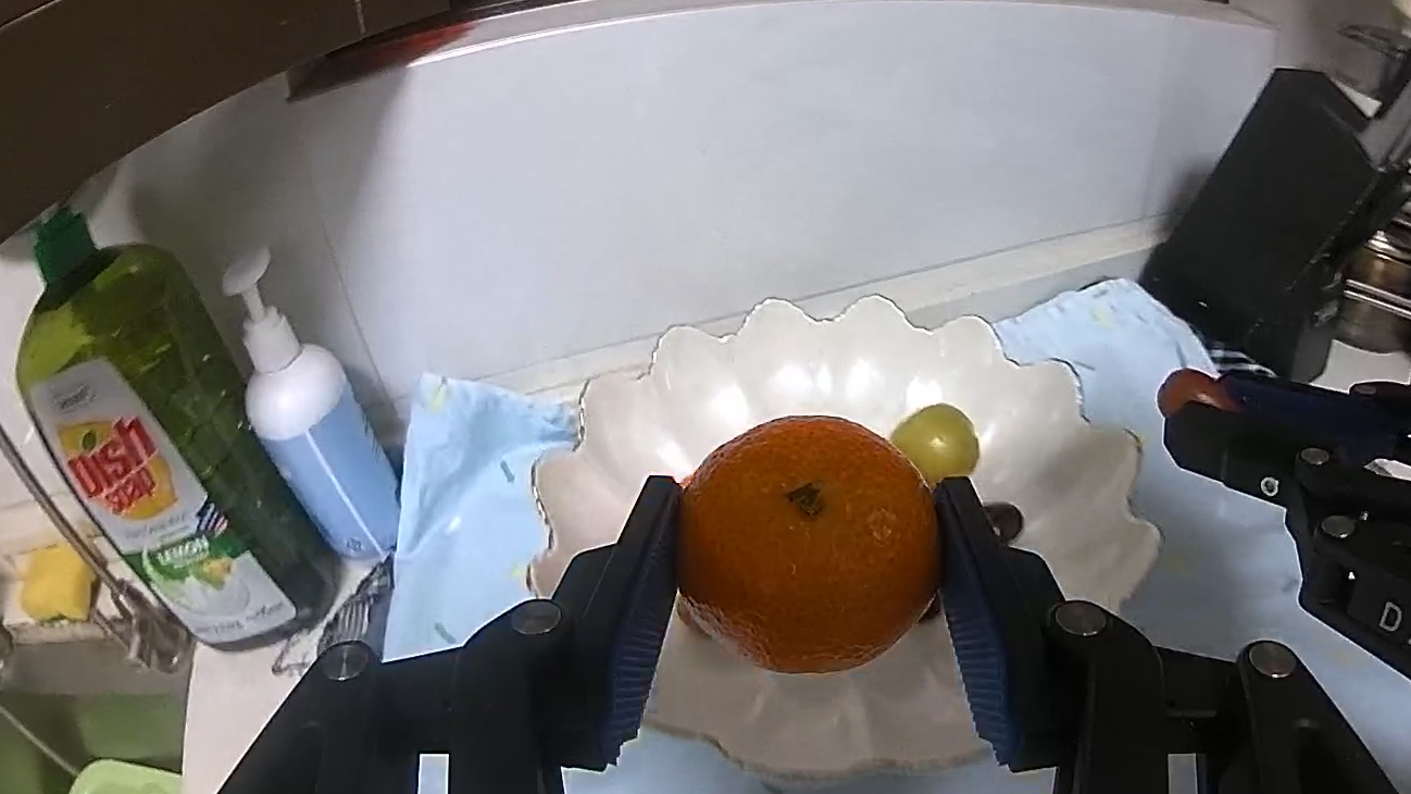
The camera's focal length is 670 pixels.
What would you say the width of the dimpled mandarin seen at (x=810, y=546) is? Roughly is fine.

approx. 4 centimetres

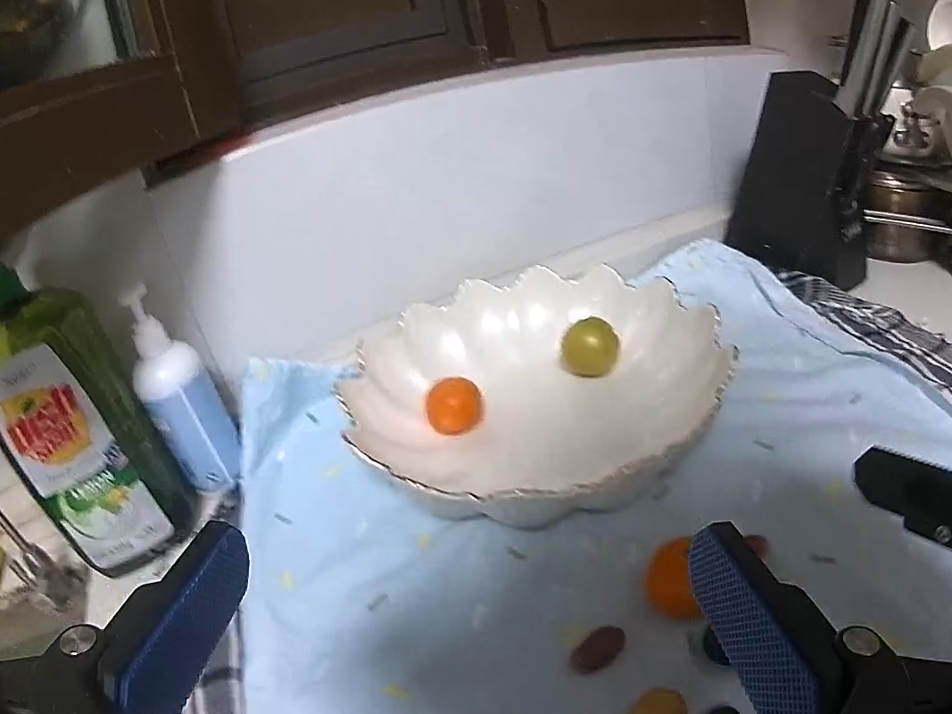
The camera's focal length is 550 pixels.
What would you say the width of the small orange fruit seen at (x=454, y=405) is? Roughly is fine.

approx. 5 centimetres

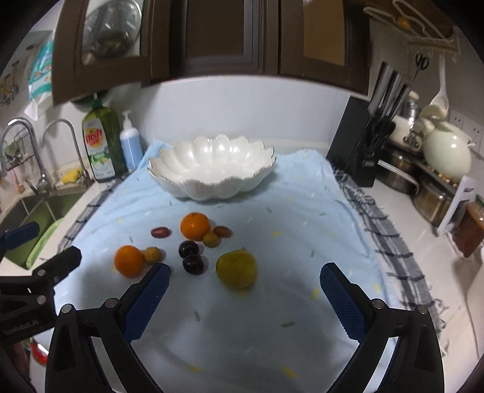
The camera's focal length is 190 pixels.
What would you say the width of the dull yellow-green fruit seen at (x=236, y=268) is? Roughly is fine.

approx. 5 centimetres

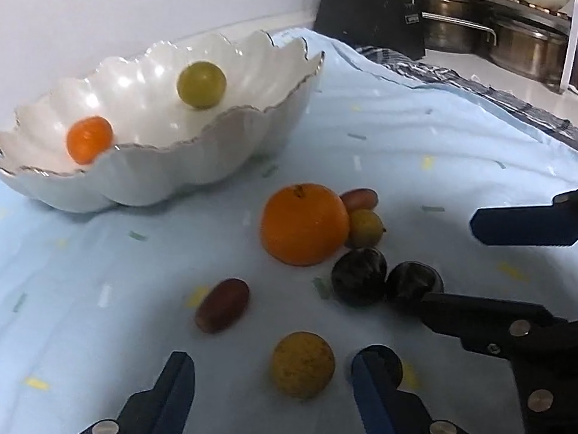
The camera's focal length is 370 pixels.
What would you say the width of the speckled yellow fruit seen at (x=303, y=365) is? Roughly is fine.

approx. 3 centimetres

